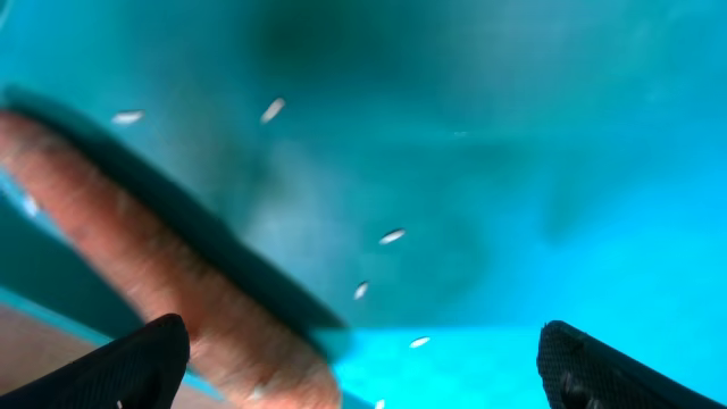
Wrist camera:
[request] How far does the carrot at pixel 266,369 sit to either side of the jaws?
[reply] left: 2.8 cm
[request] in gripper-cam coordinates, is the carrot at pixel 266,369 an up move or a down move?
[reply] down
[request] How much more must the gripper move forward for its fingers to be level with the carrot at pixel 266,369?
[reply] 0.6 cm
